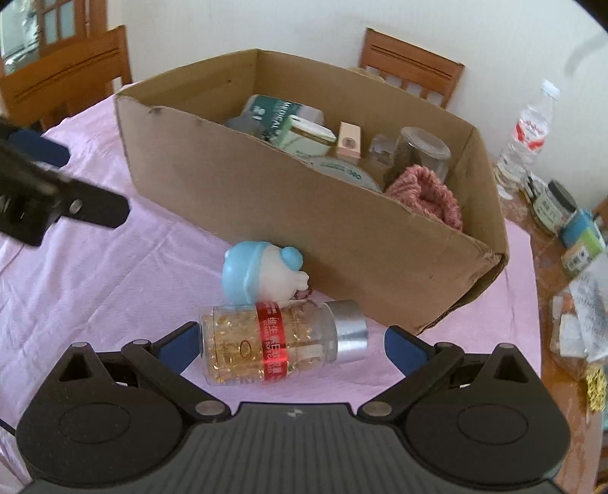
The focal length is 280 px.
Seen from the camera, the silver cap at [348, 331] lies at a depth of 0.148 meters.
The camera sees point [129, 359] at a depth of 0.072 meters.
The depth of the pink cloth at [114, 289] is 0.180 meters.
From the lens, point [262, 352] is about 0.134 meters away.
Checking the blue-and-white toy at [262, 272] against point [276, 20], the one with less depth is the blue-and-white toy at [262, 272].
